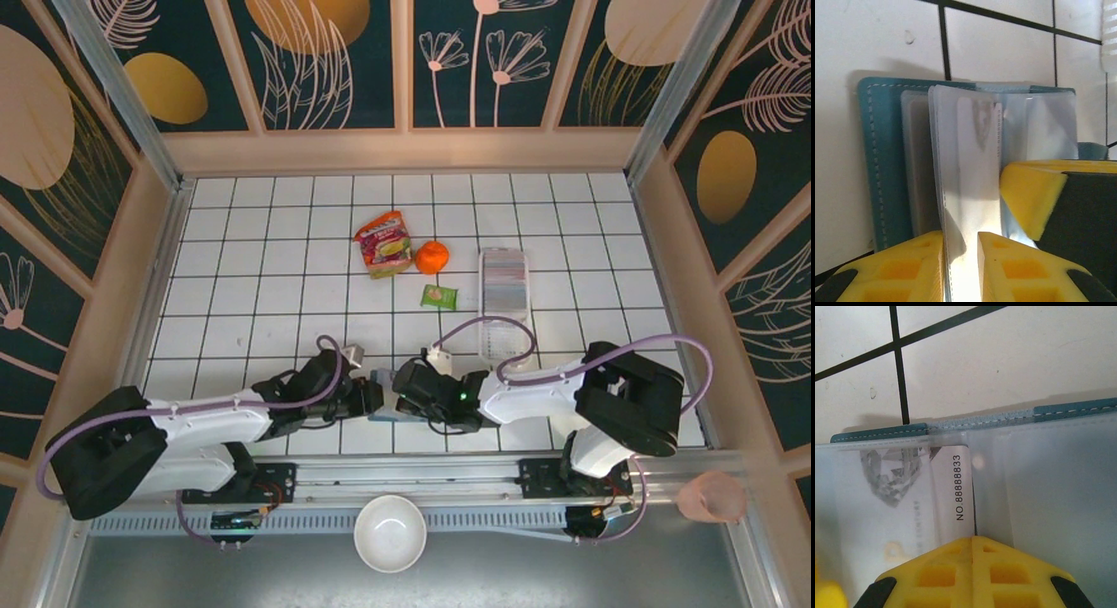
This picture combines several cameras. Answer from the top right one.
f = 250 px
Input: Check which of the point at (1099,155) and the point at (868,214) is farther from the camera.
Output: the point at (1099,155)
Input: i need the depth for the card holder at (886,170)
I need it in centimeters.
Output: 9.2 cm
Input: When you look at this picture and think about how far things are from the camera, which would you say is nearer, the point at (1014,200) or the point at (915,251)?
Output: the point at (915,251)
